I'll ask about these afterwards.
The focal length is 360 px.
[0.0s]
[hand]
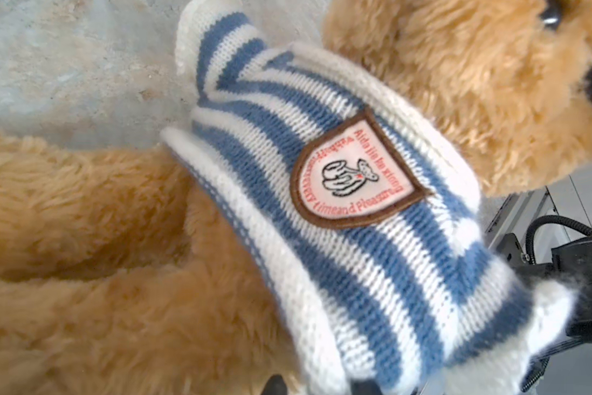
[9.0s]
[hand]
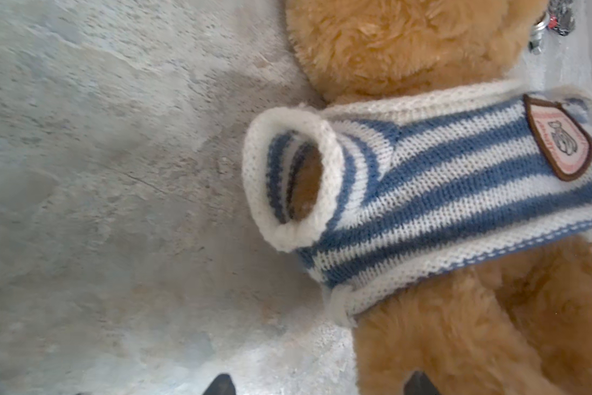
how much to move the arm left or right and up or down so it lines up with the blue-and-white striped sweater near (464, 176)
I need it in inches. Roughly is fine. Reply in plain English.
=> The gripper is lined up with the blue-and-white striped sweater near (464, 176) once it moves 2 inches to the right and 1 inch up.
